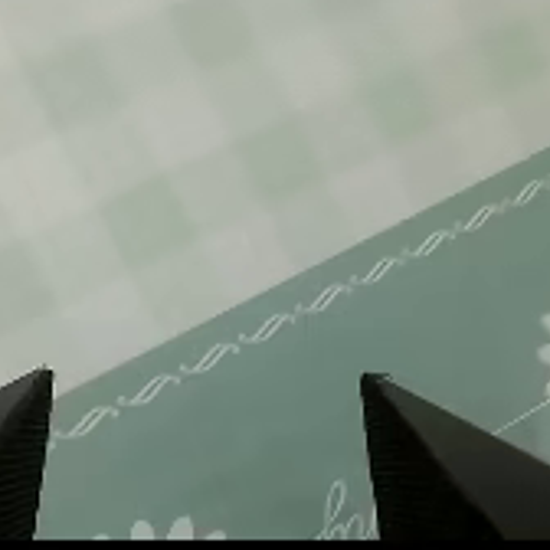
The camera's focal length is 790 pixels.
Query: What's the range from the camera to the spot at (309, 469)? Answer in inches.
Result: 16.2 in
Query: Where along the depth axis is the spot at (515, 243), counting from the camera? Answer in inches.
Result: 17.7 in
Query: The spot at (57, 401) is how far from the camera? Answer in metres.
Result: 0.374 m
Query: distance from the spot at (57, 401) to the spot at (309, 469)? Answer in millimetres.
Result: 134 mm
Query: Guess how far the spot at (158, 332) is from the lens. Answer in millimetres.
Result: 389 mm
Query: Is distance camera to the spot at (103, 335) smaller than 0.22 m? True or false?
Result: false
